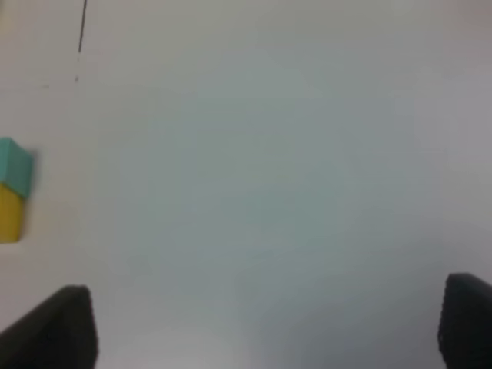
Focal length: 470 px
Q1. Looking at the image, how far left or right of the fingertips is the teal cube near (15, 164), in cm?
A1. Left: 18.4cm

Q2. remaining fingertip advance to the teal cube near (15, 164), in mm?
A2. 270mm

